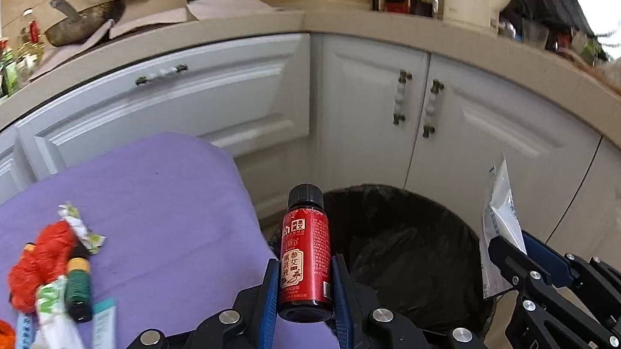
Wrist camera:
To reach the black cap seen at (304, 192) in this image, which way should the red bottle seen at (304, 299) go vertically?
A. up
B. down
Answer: A
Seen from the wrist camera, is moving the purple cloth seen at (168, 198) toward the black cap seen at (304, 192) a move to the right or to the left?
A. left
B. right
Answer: B
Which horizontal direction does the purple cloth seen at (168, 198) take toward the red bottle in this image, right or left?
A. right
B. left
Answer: A
